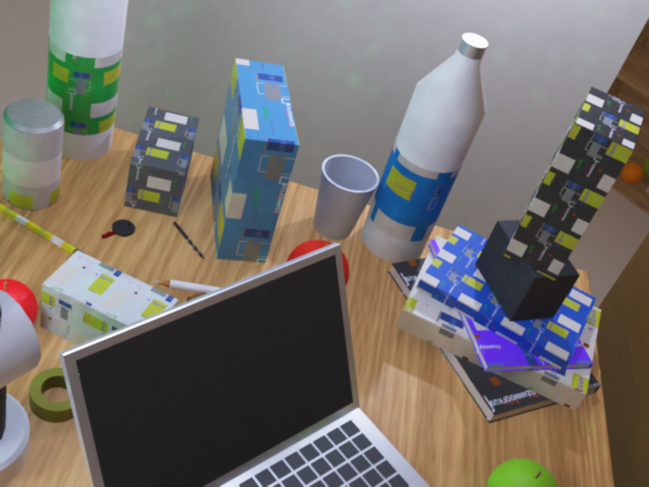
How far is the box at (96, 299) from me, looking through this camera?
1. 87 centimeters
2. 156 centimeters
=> 1. 87 centimeters
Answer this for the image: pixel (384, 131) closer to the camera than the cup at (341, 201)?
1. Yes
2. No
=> 2. No
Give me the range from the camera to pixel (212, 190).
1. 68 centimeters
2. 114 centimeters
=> 2. 114 centimeters
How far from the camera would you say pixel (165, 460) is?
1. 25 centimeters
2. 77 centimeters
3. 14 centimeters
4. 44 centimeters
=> 2. 77 centimeters
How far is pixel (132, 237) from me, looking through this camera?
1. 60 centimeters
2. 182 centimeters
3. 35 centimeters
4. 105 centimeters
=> 4. 105 centimeters
